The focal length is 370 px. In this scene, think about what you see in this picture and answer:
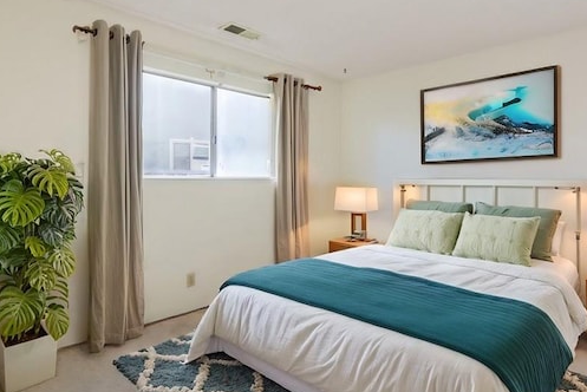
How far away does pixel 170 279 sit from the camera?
3.23 metres

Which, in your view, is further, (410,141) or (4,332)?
(410,141)

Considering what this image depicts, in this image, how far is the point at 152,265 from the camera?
3.12 meters

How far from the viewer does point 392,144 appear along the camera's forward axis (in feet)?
13.5

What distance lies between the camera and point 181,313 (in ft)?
10.9

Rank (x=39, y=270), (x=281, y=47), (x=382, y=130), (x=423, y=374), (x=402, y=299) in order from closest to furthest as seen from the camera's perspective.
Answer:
(x=423, y=374), (x=402, y=299), (x=39, y=270), (x=281, y=47), (x=382, y=130)

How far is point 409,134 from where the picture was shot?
3953 millimetres

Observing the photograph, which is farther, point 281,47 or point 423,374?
point 281,47

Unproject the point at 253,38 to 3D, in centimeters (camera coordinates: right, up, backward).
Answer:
(-34, 139, -330)

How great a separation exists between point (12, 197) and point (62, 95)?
919 millimetres

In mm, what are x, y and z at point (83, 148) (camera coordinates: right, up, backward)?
(-1489, 342, -2776)

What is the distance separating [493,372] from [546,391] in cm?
48

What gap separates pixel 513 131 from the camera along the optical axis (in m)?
3.17

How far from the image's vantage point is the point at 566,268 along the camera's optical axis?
99.8 inches

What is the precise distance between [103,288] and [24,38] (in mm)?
1726

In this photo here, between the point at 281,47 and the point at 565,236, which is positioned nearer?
the point at 565,236

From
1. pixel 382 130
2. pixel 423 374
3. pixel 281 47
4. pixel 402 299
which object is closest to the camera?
pixel 423 374

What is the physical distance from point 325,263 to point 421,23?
2.02 metres

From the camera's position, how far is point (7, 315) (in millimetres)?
2112

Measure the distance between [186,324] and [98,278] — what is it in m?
0.80

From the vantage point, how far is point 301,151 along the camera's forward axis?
408 cm

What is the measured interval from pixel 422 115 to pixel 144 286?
309cm

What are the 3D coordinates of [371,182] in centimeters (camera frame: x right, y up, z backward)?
(94, 16, -433)
